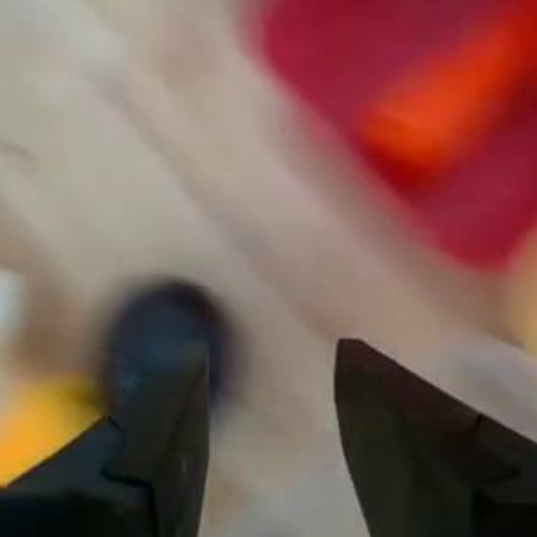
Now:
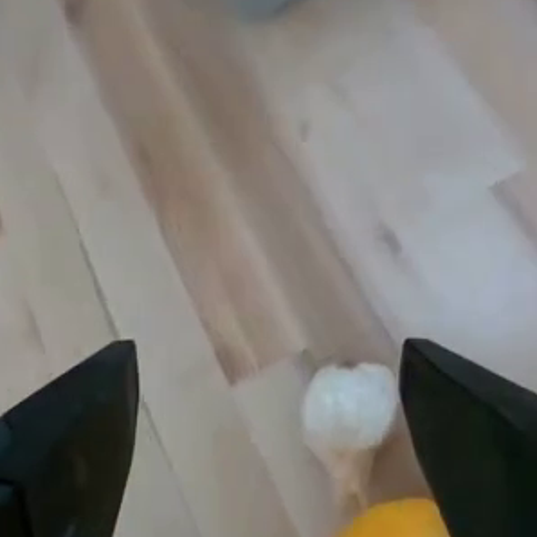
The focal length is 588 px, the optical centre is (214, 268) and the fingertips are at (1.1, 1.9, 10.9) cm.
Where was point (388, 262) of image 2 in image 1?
[9, 167]
